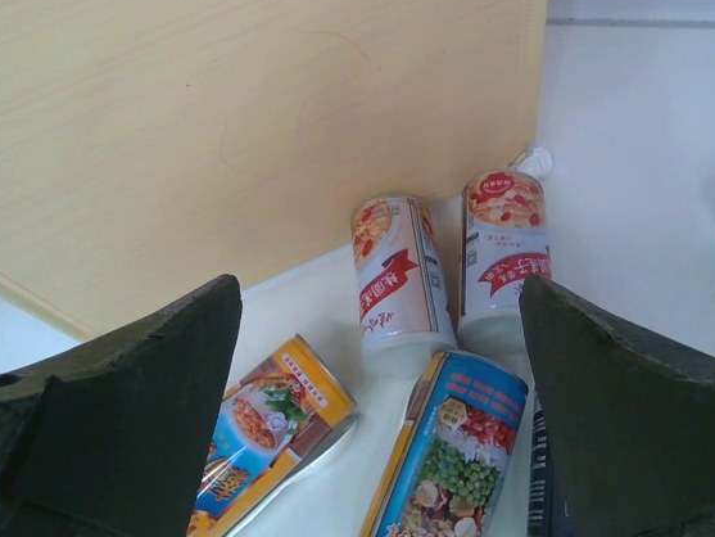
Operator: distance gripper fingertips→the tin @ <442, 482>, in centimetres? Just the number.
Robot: 16.9
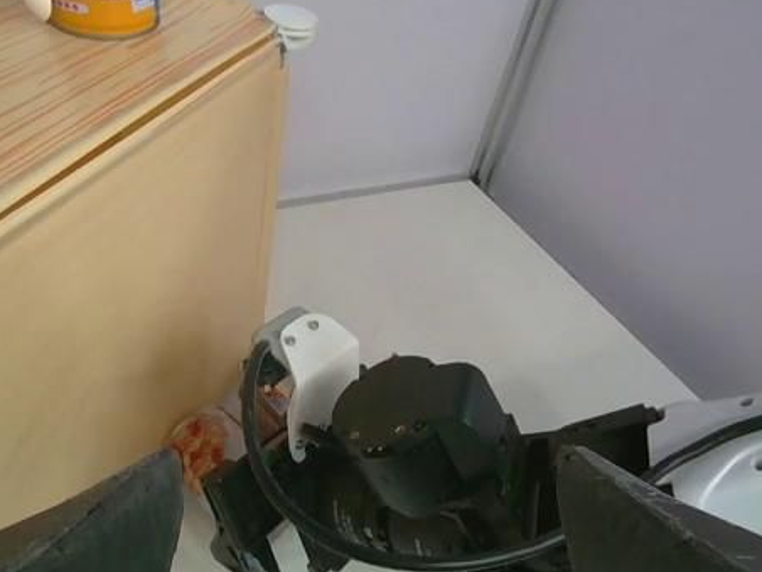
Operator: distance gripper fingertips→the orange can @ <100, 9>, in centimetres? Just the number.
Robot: 34.0
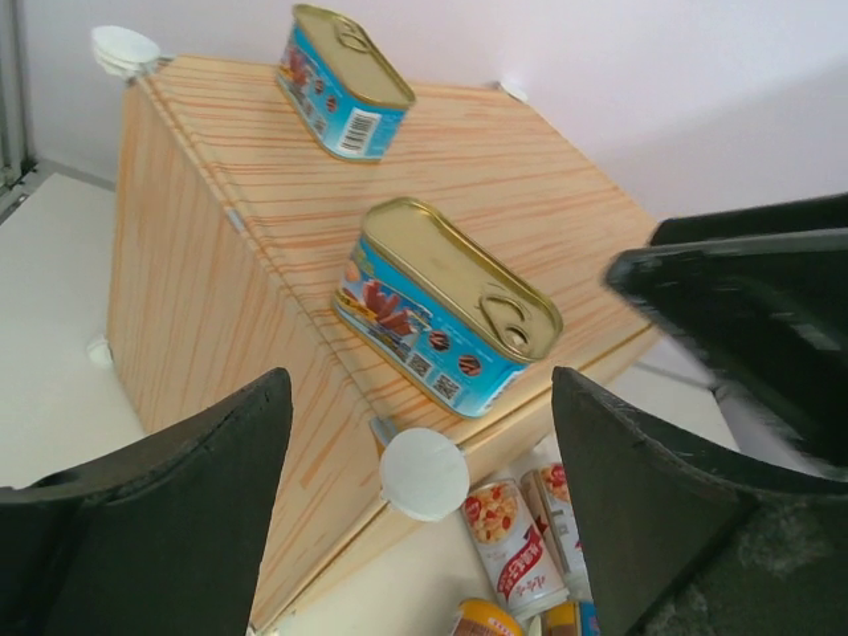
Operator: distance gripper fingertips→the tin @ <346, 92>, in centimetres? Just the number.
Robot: 22.7
